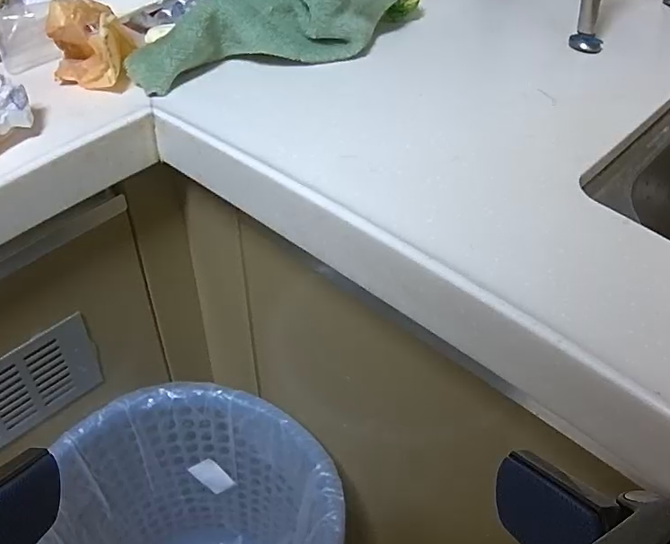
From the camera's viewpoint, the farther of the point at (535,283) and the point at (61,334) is the point at (61,334).
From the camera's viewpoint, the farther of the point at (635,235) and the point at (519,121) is the point at (519,121).
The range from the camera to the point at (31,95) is 44.7cm.
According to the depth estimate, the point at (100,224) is 45.3cm from the camera.
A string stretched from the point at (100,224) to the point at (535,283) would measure 30.3cm.
